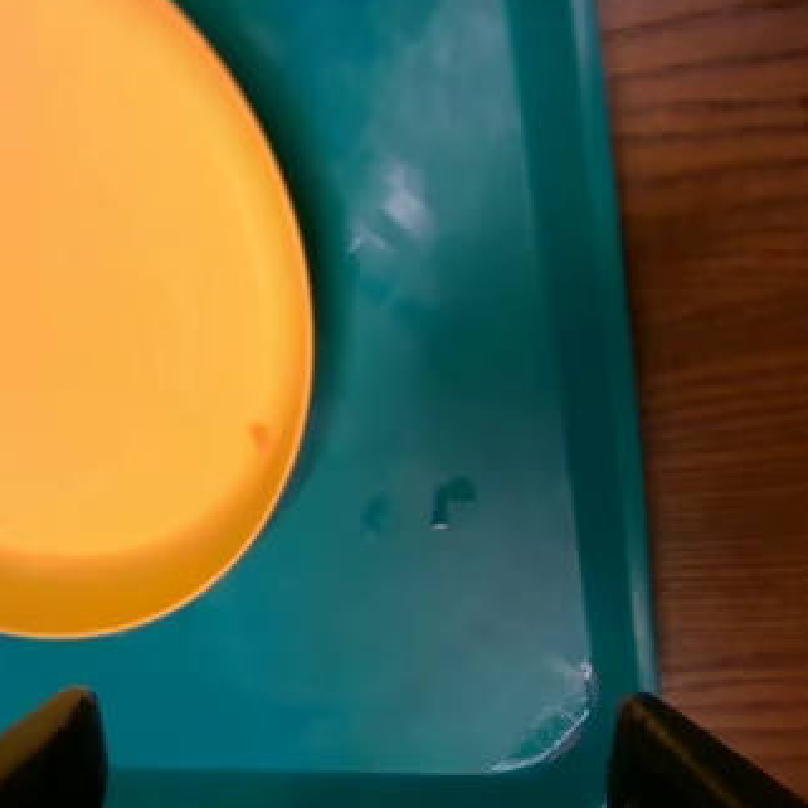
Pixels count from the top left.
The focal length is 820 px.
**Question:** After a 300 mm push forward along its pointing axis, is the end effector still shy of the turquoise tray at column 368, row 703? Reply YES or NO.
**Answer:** NO

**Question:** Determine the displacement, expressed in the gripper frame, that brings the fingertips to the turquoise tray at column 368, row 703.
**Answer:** right: 4 mm, down: 98 mm, forward: 113 mm

